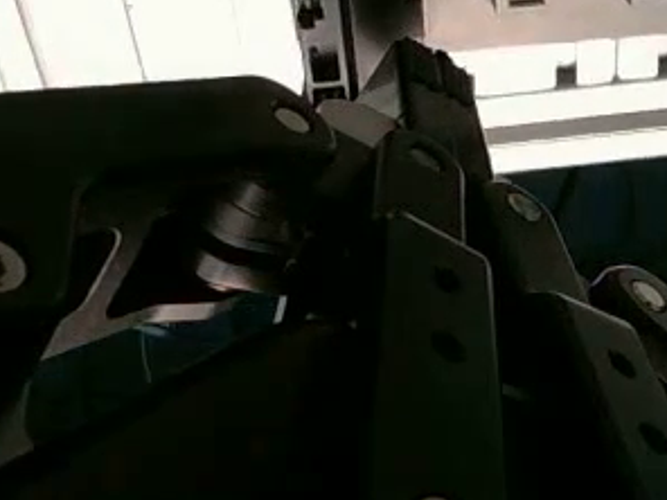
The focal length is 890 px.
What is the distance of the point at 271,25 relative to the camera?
13.02 inches

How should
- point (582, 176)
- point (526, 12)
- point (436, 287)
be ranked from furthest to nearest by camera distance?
point (582, 176), point (526, 12), point (436, 287)

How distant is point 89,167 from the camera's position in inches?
3.51

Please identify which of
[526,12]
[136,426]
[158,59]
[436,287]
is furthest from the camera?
[158,59]

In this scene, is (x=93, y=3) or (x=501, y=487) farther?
(x=93, y=3)

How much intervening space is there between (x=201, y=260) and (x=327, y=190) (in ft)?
0.06

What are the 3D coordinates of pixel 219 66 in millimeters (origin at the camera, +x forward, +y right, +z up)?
(342, -44, 71)

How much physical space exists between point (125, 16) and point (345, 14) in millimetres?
187

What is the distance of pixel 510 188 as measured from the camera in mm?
131

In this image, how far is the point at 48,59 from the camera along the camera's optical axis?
34.1 cm

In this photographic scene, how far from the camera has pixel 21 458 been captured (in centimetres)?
6.8

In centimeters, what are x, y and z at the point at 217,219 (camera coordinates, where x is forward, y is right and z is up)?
(10.9, -1.4, 0.4)

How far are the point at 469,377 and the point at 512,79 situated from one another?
10.86 inches

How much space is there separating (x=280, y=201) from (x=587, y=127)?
0.888 feet

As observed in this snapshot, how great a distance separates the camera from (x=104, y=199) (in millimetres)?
92

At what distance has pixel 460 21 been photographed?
0.32m

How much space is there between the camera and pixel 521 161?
0.36 meters

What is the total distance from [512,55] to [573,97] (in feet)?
0.11

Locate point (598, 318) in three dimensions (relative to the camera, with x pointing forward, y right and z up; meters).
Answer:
(0.103, 0.031, -0.008)

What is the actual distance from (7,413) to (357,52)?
11.1 cm

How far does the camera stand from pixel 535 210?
0.421ft

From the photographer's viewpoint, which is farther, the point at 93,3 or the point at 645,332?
the point at 93,3

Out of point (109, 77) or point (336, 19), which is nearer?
point (336, 19)
